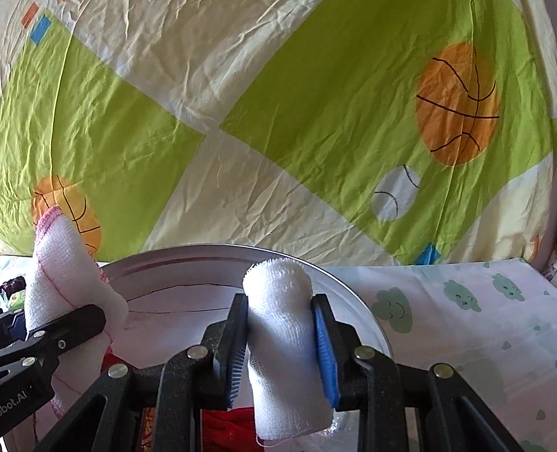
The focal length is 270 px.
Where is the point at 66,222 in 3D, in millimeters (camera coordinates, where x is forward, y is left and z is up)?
(126, 131, 3)

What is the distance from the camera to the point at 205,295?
26.8 centimetres

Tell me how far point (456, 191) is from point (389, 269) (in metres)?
0.138

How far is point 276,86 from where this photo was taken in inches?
9.78

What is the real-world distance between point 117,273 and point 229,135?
18.7 centimetres

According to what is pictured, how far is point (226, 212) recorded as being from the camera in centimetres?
32.2

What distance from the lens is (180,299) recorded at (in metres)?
0.261

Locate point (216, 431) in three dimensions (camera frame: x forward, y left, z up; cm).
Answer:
(11.3, 3.5, -11.5)

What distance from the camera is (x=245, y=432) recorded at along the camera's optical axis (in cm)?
11.6

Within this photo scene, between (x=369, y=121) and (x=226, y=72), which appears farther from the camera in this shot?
(x=369, y=121)

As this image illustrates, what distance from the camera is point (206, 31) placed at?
8.36 inches

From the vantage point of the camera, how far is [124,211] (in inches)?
12.05

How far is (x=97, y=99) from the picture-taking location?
0.747 ft

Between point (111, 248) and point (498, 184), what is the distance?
567 millimetres

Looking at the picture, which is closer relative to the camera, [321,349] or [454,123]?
[321,349]

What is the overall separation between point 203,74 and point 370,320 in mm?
267

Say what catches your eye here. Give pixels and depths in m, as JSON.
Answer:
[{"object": "wrinkled sheet", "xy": [275, 108], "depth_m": 0.263}, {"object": "bench", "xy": [492, 325], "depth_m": 0.202}]

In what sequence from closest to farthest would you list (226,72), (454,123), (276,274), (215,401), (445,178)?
(215,401), (276,274), (226,72), (454,123), (445,178)
